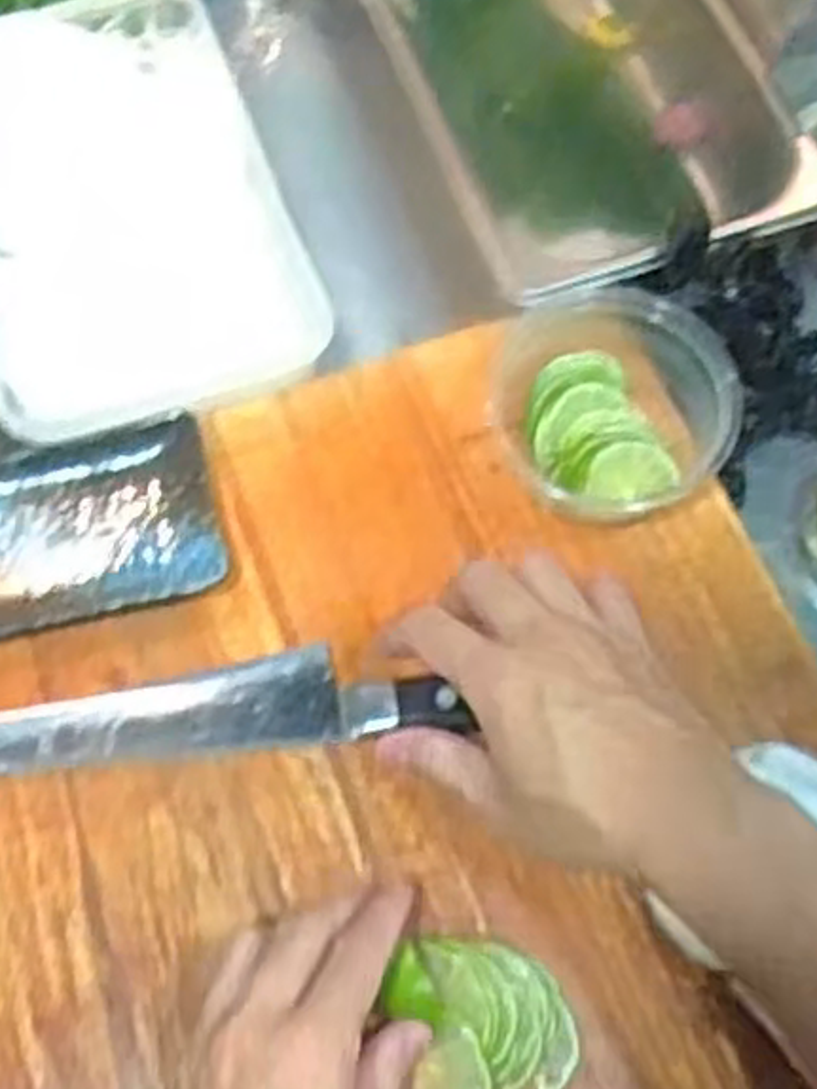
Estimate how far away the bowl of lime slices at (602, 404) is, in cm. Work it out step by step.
Edge pixels: (491, 404), (744, 404)
True span ≈ 11.3 cm
Span in the image = 744 - 491 = 253 px
Focal length ≈ 1260 px
Depth = focal length · true span / span in the image = 1260 · 11.3 / 253 = 56.3 cm
